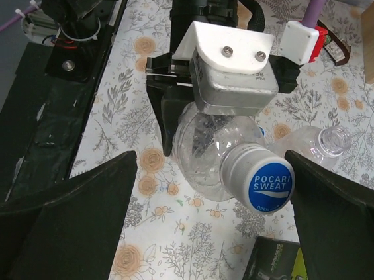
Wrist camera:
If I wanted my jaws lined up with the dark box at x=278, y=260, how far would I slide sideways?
82 mm to the right
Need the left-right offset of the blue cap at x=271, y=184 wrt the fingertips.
29 mm to the right
